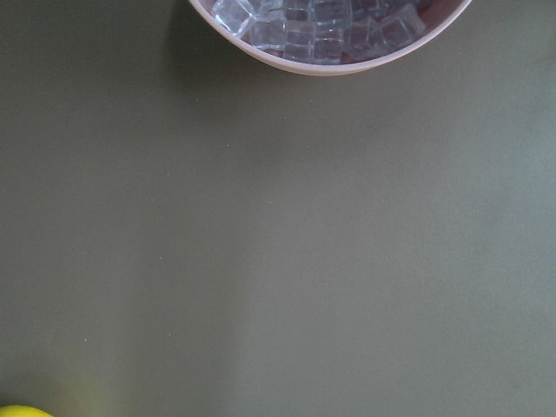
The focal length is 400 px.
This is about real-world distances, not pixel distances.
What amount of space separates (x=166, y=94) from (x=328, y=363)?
0.854ft

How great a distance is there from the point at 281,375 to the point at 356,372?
6.3 centimetres

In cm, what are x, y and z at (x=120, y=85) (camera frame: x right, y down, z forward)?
(-13.0, -9.9, 32.8)

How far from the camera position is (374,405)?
0.337 metres

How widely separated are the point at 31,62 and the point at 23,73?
11mm

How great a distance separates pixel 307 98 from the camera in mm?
326

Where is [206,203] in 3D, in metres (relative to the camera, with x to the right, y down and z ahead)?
(-0.060, -0.003, 0.332)

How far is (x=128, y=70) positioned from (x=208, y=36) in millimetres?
71

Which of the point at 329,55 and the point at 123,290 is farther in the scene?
the point at 123,290

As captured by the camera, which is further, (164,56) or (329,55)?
(164,56)

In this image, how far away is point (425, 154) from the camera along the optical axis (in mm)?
327

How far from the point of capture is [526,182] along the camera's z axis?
0.327 m

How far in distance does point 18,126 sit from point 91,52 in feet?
0.282

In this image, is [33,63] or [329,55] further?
[33,63]

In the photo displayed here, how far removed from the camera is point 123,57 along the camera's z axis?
0.327 m

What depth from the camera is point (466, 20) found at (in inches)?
12.65

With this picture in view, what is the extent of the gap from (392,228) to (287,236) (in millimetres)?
87

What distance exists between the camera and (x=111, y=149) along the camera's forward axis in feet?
1.084

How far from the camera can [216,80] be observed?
0.327 meters

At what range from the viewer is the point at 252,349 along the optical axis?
1.105 ft

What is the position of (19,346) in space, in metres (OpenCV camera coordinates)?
(-0.220, 0.118, 0.340)
